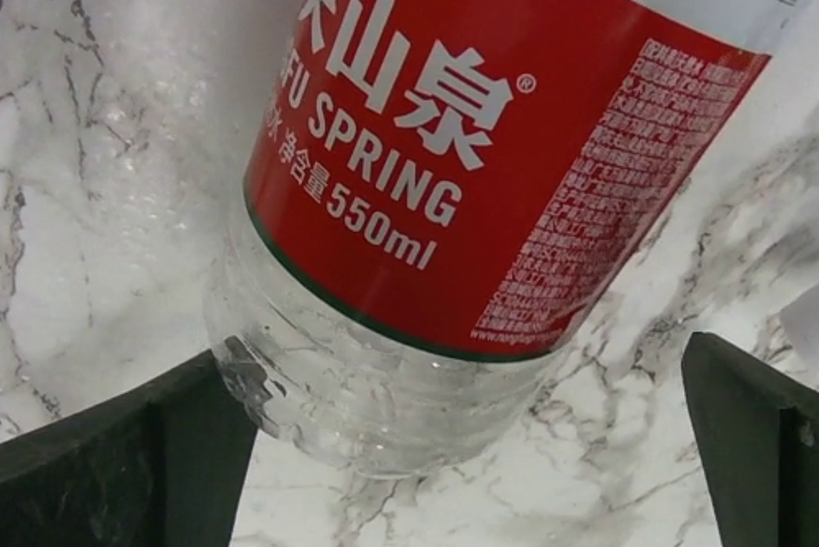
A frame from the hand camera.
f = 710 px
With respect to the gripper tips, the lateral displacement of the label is 6 millimetres right.
